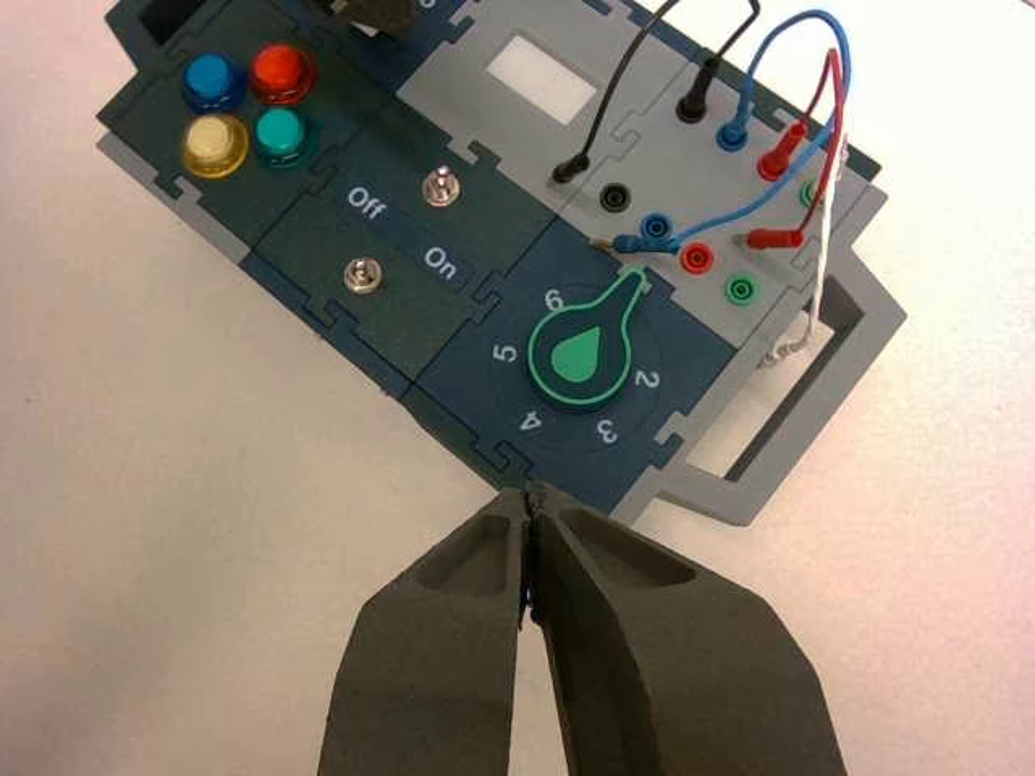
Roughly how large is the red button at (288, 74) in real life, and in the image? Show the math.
Real span ≈ 3.0 cm
Edge pixels: (251, 74), (316, 74)
Span in the image = 316 - 251 = 65 px
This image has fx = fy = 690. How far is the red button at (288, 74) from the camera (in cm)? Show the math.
Distance from the camera = focal length · real span / span in the image = 690 · 3.0 / 65 = 31.8 cm
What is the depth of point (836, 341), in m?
0.298
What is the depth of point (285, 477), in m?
0.378
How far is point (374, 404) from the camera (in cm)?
38.1
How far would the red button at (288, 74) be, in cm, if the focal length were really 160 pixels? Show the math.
Distance from the camera = focal length · real span / span in the image = 160 · 3.0 / 65 = 7.4 cm
